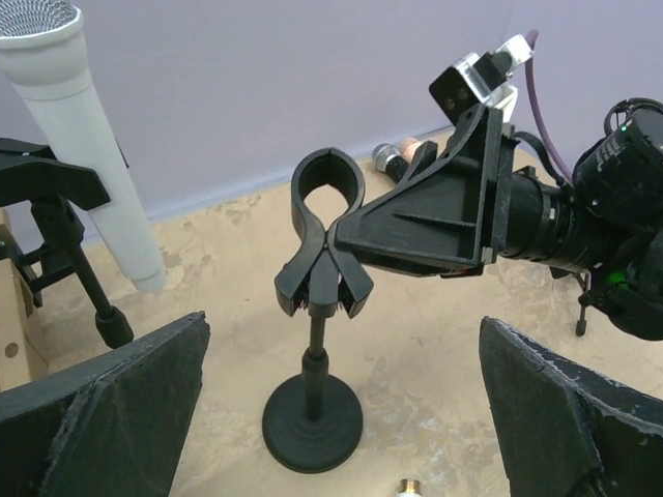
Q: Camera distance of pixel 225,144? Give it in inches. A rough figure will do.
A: 28 inches.
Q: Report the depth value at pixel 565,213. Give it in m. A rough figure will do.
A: 0.28 meters.
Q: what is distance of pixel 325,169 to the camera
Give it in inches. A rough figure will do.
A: 11 inches.
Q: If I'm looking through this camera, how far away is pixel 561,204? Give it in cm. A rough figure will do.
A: 29 centimeters.
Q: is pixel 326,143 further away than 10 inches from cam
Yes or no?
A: Yes.
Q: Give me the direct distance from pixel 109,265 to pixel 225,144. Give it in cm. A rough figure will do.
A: 24 centimeters.
